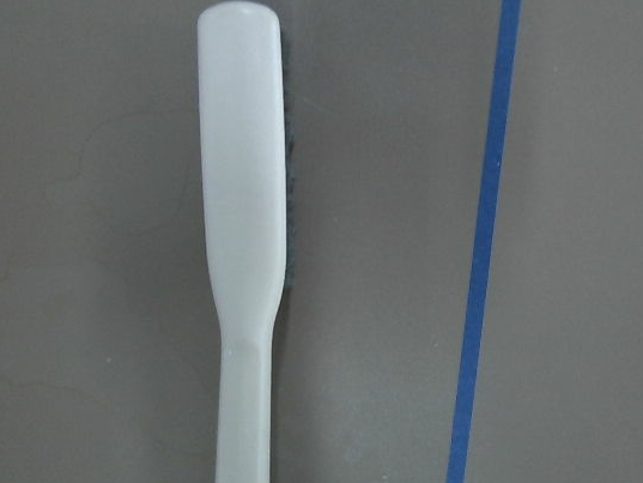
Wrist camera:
What is the direct line distance between point (x=638, y=65) and point (x=545, y=73)?
A) 50 mm
B) 82 mm
C) 31 mm
A
What is the direct line distance between point (x=200, y=241) and point (x=169, y=420)?
A) 185 mm
B) 106 mm
B
What is the direct line distance between point (x=568, y=112) and point (x=499, y=152)?
A) 89 mm
B) 10 mm
C) 20 mm
D) 42 mm
D
